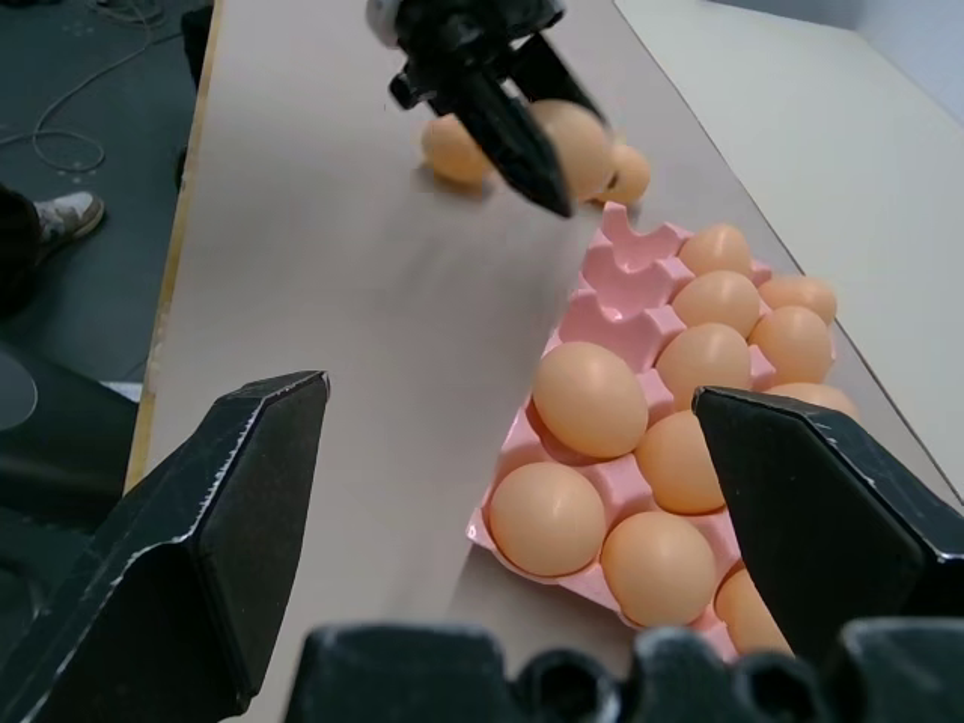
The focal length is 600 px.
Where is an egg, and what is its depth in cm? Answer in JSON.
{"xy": [547, 515], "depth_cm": 19.8}
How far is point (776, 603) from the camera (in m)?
0.08
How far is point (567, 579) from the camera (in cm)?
19.8
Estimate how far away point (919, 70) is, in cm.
68.1
